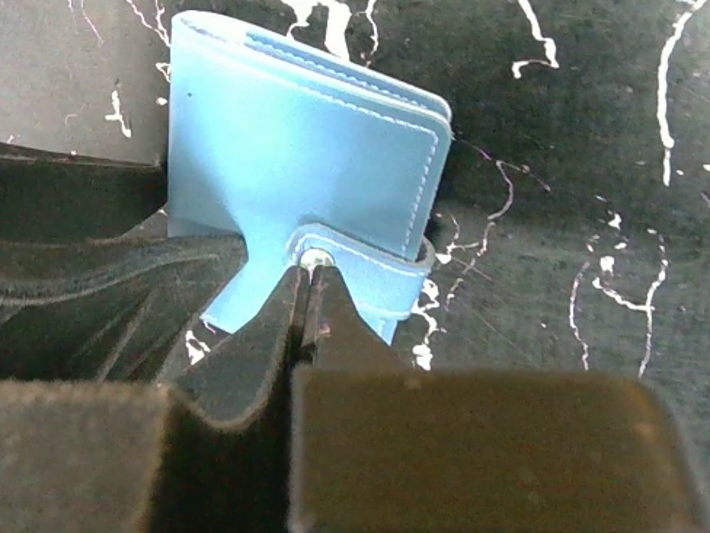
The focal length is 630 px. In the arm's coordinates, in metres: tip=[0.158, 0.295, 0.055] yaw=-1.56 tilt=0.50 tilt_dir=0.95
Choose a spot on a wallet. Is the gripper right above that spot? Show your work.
Wallet: pixel (309, 141)
Where the gripper would land: (352, 222)
Gap right in the picture ≈ -0.013 m
Gap up in the picture ≈ 0.021 m
Picture right, in the arm's axes = (cos(yaw), sin(yaw)) = (cos(-1.56), sin(-1.56)) = (0.011, -1.000)
Picture up, in the arm's axes = (-sin(yaw), cos(yaw)) = (1.000, 0.011)
Move = gap right × picture right + gap up × picture up = -0.013 × (0.011, -1.000) + 0.021 × (1.000, 0.011) = (0.021, 0.013) m
New position = tip + move = (0.158, 0.295) + (0.021, 0.013) = (0.179, 0.308) m
Distance to move = √(0.021² + 0.013²) = 0.025 m
Lined up (within 0.02 m)? 0.025 ≥ 0.02, so no
